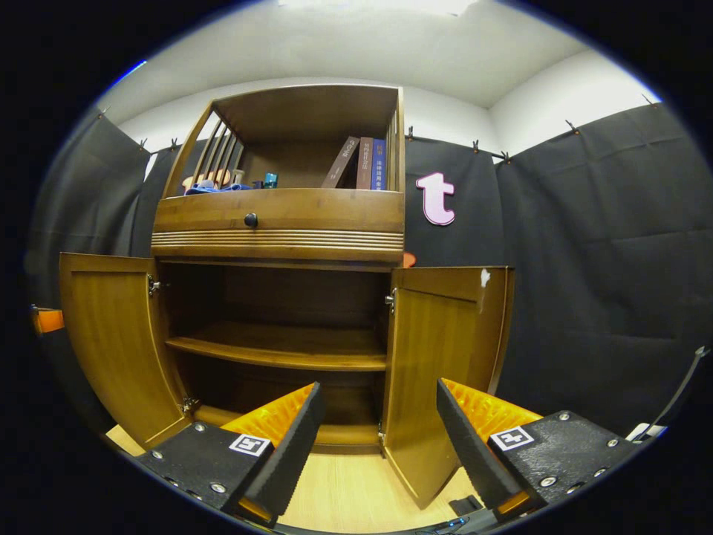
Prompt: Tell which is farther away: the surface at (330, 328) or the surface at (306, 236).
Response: surface at (330, 328)

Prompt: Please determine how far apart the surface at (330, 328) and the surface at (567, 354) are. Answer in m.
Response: 0.965

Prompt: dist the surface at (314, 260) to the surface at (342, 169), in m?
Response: 0.386

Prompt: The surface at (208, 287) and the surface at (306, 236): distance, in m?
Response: 0.513

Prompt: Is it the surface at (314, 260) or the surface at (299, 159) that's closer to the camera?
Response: surface at (314, 260)

